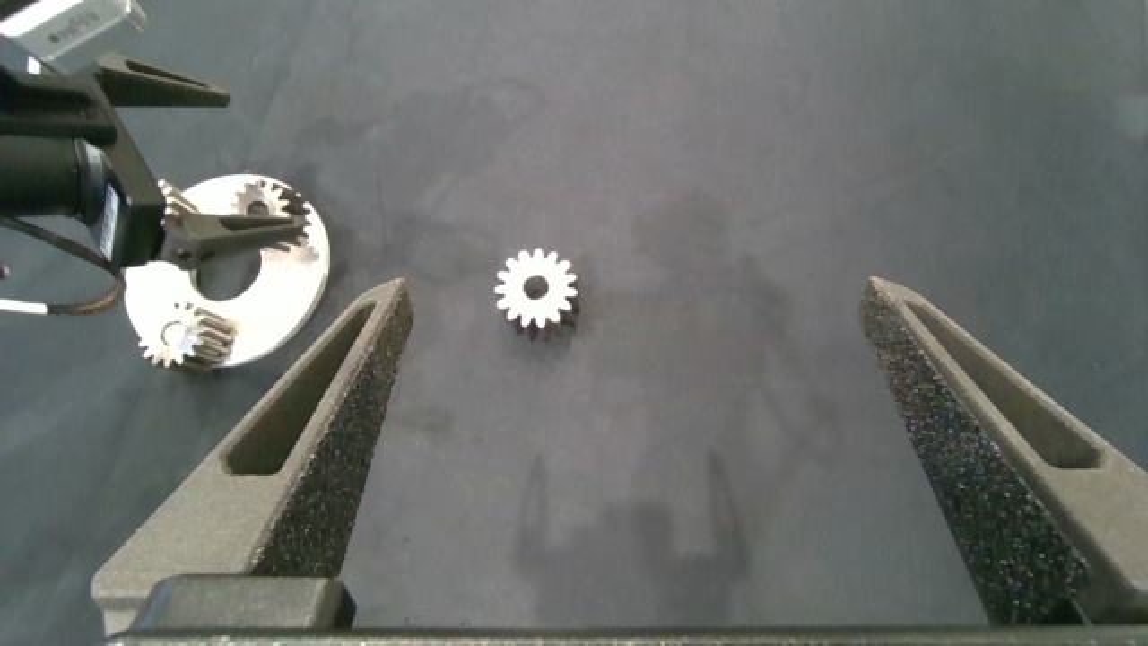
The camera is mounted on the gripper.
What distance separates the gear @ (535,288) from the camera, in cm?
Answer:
36.2 centimeters.
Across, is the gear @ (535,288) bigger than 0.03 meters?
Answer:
yes
